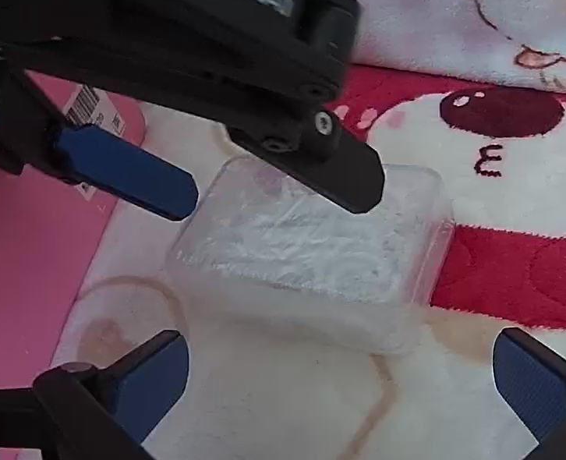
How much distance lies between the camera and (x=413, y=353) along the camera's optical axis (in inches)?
7.12

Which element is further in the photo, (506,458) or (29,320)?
(29,320)

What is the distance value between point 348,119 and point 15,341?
0.17m

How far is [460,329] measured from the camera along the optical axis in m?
0.18

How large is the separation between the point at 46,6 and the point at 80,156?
0.10 m

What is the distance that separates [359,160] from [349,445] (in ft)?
0.28

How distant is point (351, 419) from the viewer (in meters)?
0.17

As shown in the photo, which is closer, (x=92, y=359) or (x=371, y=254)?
(x=371, y=254)

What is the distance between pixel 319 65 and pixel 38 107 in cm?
12.1

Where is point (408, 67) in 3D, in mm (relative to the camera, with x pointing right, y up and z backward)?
(59, 77, -263)

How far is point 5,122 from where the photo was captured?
163 mm

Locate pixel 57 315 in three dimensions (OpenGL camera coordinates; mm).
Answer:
(-99, -37, -239)

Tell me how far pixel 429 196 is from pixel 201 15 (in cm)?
12.5

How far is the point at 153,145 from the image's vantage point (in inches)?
11.80

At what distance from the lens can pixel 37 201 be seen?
0.754 ft

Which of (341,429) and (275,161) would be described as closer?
(275,161)

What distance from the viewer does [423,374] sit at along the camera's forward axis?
17.5 centimetres

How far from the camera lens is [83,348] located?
0.751 ft

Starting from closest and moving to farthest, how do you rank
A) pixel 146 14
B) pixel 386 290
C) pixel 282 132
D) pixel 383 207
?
pixel 146 14, pixel 282 132, pixel 386 290, pixel 383 207

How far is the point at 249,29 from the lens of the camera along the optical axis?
0.279 ft

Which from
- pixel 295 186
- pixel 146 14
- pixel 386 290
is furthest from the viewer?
pixel 295 186

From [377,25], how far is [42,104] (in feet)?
0.50

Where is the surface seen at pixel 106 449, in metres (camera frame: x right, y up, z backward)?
(-0.023, -0.028, -0.069)
